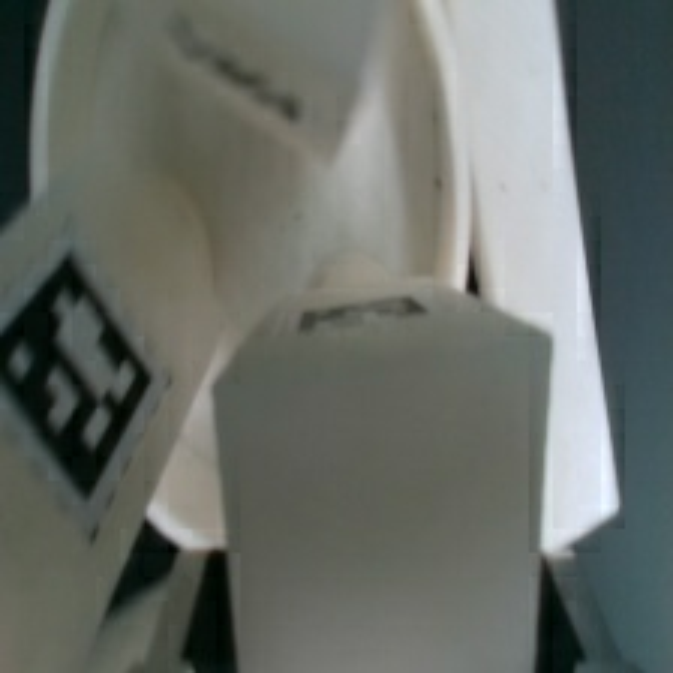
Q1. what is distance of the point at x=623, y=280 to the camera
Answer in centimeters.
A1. I'd say 13.8 cm.

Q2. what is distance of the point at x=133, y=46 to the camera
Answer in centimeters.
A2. I'd say 12.6 cm.

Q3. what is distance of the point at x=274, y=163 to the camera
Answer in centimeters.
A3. I'd say 13.0 cm.

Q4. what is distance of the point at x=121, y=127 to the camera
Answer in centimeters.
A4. I'd say 13.0 cm.

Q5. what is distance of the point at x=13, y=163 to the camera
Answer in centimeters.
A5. I'd say 13.8 cm.

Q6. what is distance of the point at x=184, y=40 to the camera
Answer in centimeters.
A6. I'd say 12.4 cm.

